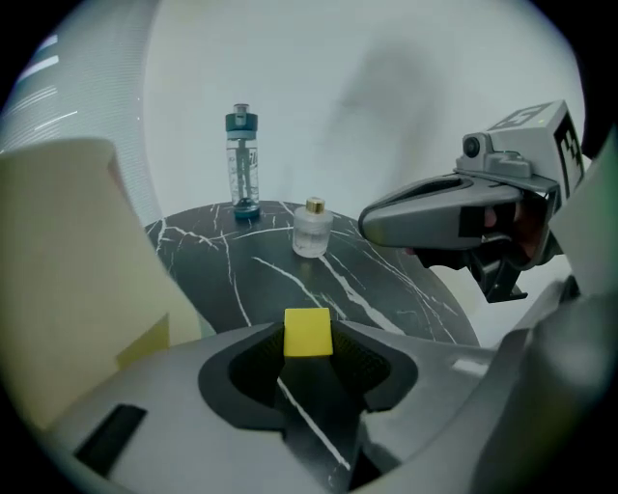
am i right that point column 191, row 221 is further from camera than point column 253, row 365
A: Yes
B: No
A
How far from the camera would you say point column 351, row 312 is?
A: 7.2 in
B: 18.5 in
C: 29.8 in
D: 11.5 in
A
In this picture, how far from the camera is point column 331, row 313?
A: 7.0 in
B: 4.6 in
A
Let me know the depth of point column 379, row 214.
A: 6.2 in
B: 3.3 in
B
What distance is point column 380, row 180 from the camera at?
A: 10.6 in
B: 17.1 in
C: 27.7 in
B
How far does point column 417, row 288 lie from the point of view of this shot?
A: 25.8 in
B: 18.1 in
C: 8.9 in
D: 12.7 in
C
